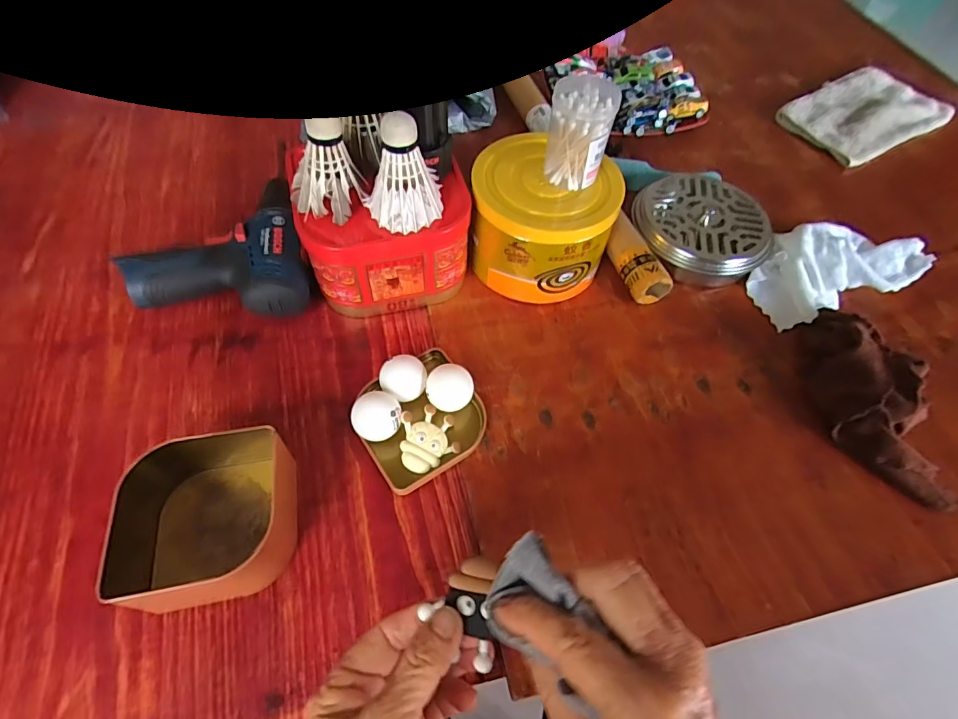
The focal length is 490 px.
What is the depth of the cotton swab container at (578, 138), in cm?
41.9
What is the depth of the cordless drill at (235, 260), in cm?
46.5
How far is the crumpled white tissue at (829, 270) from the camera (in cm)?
51.4
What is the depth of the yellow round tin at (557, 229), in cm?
47.7
